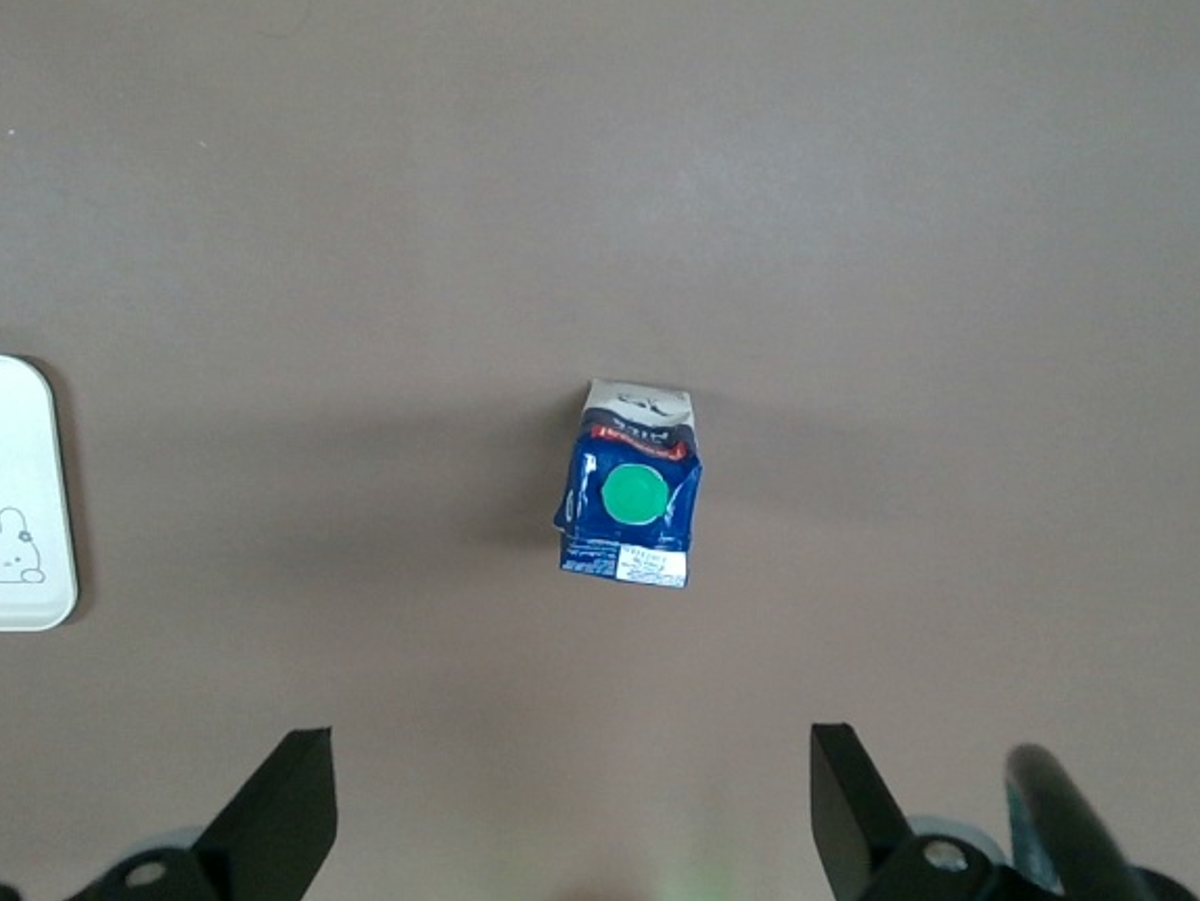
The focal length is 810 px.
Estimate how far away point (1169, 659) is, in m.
0.672
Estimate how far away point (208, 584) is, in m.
0.649
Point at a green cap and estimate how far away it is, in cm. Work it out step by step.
Position in the image: (636, 494)
Edges: (603, 494), (670, 494)
Apparent size = 670 - 603 = 67 px
Real size ≈ 3.5 cm
Depth = focal length * real size / apparent size = 810 * 3.5 / 67 = 42.3 cm
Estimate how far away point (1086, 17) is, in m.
0.572
